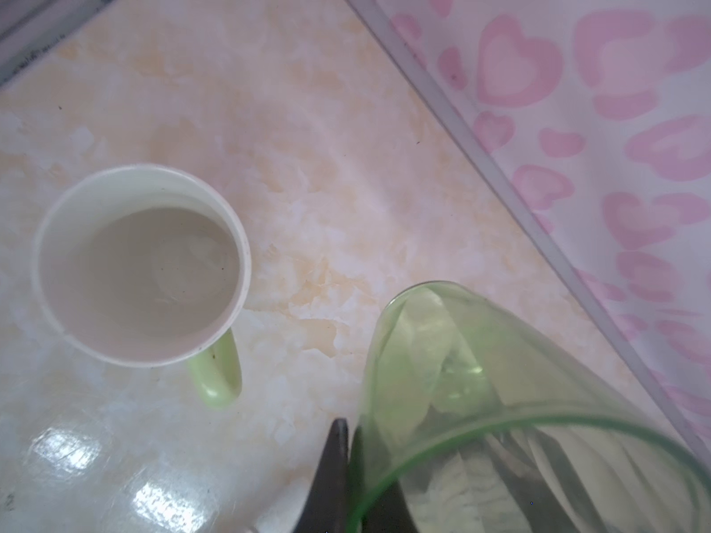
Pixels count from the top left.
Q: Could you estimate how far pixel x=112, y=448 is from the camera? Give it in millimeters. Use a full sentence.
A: The estimated depth of pixel x=112, y=448 from the camera is 210 millimeters.
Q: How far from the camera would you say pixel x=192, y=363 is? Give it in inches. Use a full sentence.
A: In camera coordinates, pixel x=192, y=363 has a depth of 5.7 inches.
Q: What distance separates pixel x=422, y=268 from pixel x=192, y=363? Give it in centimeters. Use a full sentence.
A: In the real scene, pixel x=422, y=268 and pixel x=192, y=363 are separated by 20.8 centimeters, point to point.
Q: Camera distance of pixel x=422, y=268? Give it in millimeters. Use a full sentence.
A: The z-distance from the camera to pixel x=422, y=268 is 289 millimeters.
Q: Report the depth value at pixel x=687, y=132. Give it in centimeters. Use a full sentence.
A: The distance from the camera to pixel x=687, y=132 is 21.2 centimeters.
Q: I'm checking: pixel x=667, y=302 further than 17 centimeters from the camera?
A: Yep.
